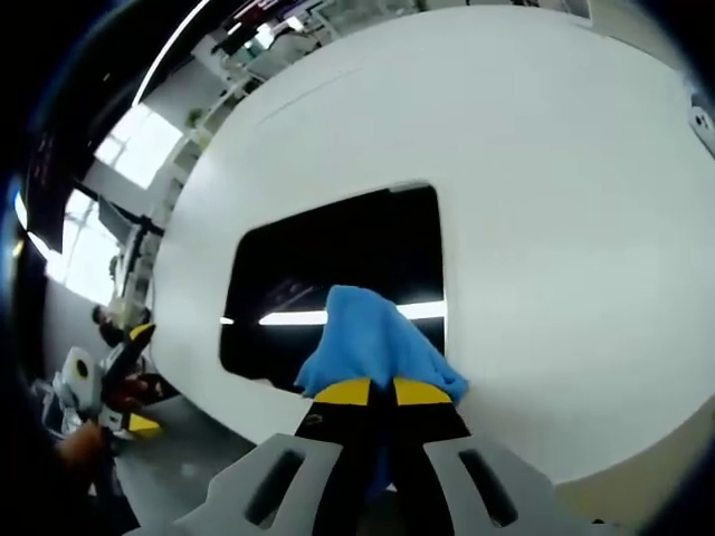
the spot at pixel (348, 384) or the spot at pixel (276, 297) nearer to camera spot at pixel (348, 384)
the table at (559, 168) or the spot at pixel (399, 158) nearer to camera table at (559, 168)
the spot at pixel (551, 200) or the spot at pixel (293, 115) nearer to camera spot at pixel (551, 200)
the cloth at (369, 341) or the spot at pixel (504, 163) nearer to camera cloth at (369, 341)
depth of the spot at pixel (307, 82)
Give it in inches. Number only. 16.7
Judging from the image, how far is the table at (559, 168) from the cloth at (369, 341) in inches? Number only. 7.3
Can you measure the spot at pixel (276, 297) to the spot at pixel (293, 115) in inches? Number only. 14.0
